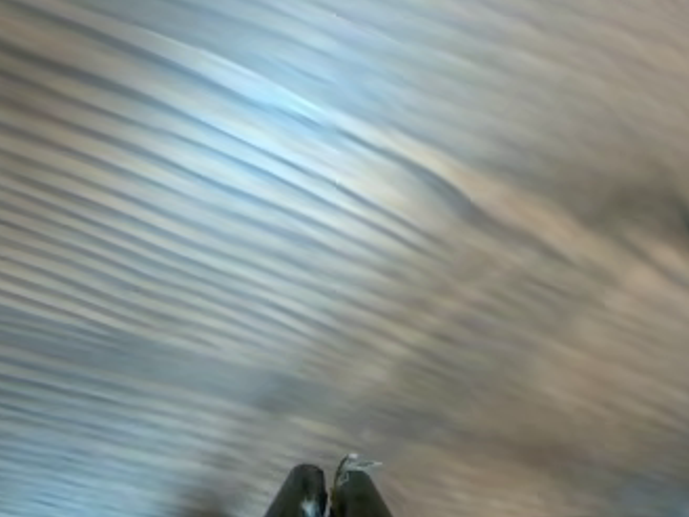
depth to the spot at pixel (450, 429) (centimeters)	20.8
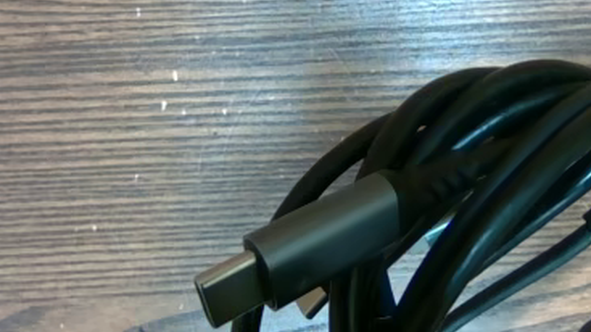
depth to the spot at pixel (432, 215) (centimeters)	9.2
